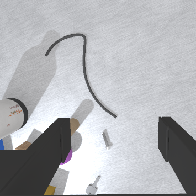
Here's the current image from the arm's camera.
[request] Depth reading at the spot at pixel column 18, row 111?
1. 36 centimeters
2. 20 centimeters
[reply] 1. 36 centimeters
[request] So how far away from us is the bolt at column 106, row 141 in this picture?
1. 118 centimeters
2. 36 centimeters
3. 65 centimeters
[reply] 2. 36 centimeters
[request] Guess how far the spot at pixel column 133, row 18 is from the lens.
1. 14 centimeters
2. 32 centimeters
3. 21 centimeters
[reply] 2. 32 centimeters
[request] Camera distance of the key at column 93, row 187?
1. 227 centimeters
2. 70 centimeters
3. 126 centimeters
4. 39 centimeters
[reply] 4. 39 centimeters
[request] Give the depth of the spot at pixel column 125, row 92 relative to the camera.
1. 67 centimeters
2. 34 centimeters
3. 259 centimeters
4. 132 centimeters
[reply] 2. 34 centimeters
[request] Quick one: depth of the spot at pixel column 140, row 173?
1. 36 centimeters
2. 57 centimeters
3. 23 centimeters
[reply] 1. 36 centimeters
